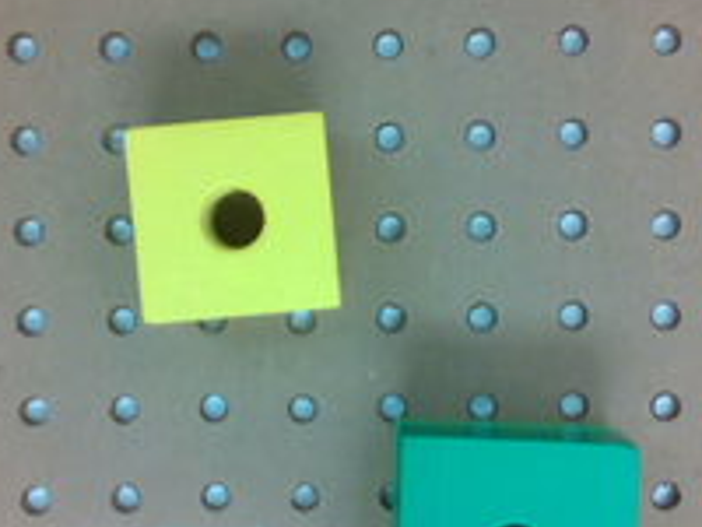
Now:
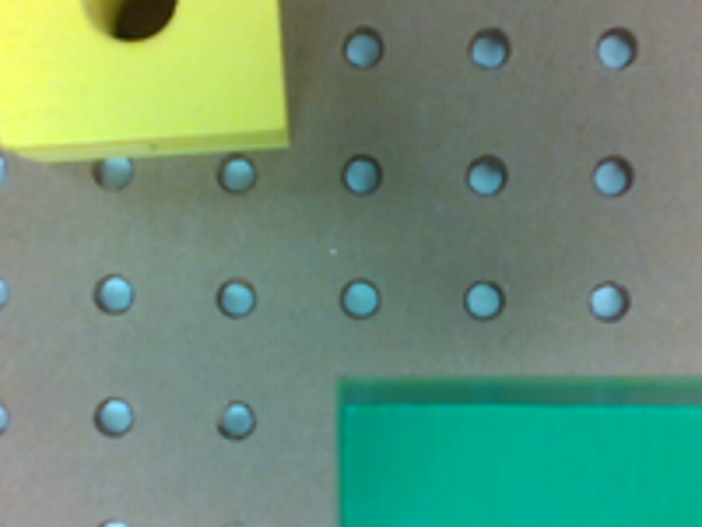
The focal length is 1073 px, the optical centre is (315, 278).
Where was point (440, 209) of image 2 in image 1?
[449, 341]
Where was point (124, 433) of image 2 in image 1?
[223, 508]
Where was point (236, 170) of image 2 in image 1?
[300, 315]
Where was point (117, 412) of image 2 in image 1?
[217, 493]
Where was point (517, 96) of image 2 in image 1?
[502, 260]
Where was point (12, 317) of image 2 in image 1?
[141, 427]
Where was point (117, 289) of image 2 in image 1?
[216, 404]
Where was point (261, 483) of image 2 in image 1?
out of view
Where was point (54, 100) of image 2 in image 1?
[182, 290]
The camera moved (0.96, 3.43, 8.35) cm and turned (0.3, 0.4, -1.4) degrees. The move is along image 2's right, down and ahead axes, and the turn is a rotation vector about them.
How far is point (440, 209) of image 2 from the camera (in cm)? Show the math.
Same point in image 1: (449, 341)
Lens distortion: small
With the camera's turn undone = (449, 341) rotated by (-0.3, -0.4, 1.4) degrees = (440, 350)
Disparity in y = 350 − 209 = 141 px
Pixels from centre = 350 − 278 = 72 px
Depth = (focal length × move down − pixels from centre × move ahead) / disparity = (1073 × 3.43 − 72 × 8.35) / 141 = (3680.39 − 601.2) / 141 = 3079.19 / 141 = 21.8 cm
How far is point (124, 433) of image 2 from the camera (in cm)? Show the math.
Same point in image 1: (223, 508)
Lens distortion: small
With the camera's turn undone = (223, 508) rotated by (-0.3, -0.4, 1.4) degrees = (210, 512)
Disparity in x = 210 − 124 = 86 px
Pixels from centre = 210 − 315 = -105 px
Depth = (focal length × move right − pixels from centre × move ahead) / disparity = (1073 × 0.96 − (-105) × 8.35) / 86 = (1030.08 − (-876.75)) / 86 = 1906.83 / 86 = 22.2 cm
